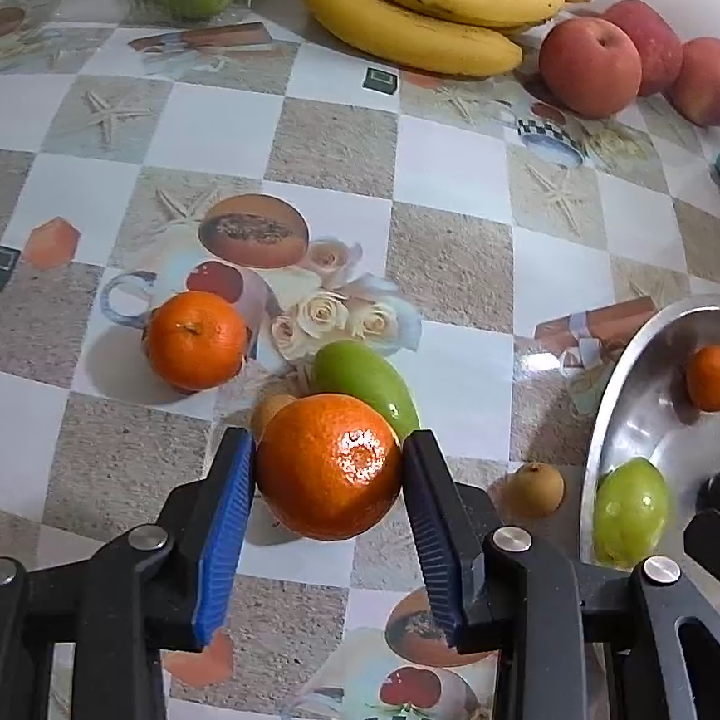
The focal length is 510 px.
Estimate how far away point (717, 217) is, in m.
0.287
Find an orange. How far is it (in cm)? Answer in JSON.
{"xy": [330, 458], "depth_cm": 10.9}
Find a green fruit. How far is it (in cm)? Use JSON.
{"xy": [348, 369], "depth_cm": 18.9}
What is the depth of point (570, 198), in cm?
26.9
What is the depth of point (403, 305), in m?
0.233
